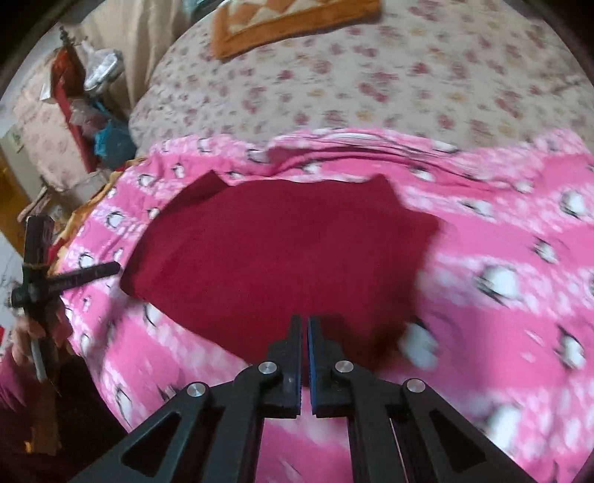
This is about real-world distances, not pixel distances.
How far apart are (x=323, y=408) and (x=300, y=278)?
0.138m

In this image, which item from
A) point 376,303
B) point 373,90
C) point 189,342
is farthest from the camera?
point 373,90

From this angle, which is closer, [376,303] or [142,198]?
[376,303]

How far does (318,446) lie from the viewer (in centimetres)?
12.3

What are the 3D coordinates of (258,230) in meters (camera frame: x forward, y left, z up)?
(0.251, 0.046, 0.037)

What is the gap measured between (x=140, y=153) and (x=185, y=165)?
0.473 meters

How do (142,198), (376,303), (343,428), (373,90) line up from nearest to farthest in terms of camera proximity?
(343,428) → (376,303) → (373,90) → (142,198)

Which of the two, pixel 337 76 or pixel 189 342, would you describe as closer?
pixel 189 342

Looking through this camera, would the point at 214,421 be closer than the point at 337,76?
Yes

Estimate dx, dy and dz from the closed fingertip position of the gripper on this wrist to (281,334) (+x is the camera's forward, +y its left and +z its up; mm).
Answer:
(43, 15, -19)

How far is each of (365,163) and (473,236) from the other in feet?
0.666

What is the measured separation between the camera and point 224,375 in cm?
17.8

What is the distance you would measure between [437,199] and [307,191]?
18.2 centimetres

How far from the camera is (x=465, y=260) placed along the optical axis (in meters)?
0.192

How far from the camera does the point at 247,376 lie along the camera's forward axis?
0.070 metres

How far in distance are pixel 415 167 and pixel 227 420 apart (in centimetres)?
37.6

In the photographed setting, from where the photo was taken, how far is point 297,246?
223 millimetres

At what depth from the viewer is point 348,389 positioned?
69 millimetres

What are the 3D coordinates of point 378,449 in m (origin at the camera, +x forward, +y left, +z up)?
(0.040, -0.020, -0.046)

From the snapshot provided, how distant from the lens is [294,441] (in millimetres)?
129

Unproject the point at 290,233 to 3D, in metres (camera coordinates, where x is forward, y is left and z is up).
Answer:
(0.237, 0.009, 0.031)

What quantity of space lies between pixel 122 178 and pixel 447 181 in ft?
2.547

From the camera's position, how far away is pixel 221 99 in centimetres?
43.6

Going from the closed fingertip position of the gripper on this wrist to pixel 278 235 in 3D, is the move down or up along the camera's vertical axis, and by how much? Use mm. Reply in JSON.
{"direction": "up", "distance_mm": 66}

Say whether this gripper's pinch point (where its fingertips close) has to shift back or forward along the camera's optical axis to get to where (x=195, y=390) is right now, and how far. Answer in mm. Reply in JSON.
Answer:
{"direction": "back", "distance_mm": 68}

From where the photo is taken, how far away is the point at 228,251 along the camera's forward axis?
0.795 ft

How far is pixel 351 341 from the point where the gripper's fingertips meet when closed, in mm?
46
